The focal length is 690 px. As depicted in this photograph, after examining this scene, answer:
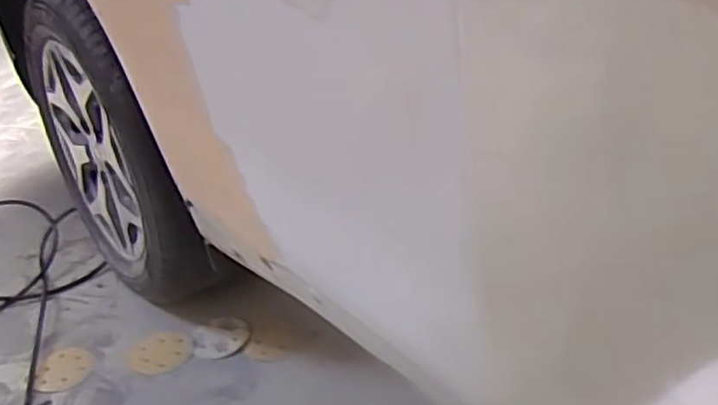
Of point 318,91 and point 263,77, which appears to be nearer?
point 318,91

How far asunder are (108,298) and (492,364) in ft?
4.180

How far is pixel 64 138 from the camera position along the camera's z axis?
5.579ft

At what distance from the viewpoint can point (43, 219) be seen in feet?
6.470

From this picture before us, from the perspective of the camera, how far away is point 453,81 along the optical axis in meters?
0.528

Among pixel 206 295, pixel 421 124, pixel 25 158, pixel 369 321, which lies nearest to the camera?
pixel 421 124

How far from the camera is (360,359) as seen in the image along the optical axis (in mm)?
1350

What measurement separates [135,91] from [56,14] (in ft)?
1.234

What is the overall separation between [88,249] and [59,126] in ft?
1.150

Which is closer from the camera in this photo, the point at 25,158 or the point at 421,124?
the point at 421,124

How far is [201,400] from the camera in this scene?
1284mm

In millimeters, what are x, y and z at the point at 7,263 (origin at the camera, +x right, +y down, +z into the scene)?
(-948, 164, 1877)

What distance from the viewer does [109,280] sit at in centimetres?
169.9

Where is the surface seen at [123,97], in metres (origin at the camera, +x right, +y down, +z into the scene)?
(-0.414, -0.185, 1.218)

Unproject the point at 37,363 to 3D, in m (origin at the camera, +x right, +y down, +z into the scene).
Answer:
(-0.669, 0.335, 1.452)

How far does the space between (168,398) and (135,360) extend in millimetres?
161

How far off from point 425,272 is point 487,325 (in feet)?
0.247

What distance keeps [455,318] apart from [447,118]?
0.585 feet

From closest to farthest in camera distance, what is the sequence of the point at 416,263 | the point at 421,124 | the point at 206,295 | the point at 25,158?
the point at 421,124 < the point at 416,263 < the point at 206,295 < the point at 25,158

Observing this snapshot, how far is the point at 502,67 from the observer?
1.613 ft

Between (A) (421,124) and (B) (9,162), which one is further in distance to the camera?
(B) (9,162)

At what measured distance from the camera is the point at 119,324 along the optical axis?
1.536 metres

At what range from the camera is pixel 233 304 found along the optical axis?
4.902ft
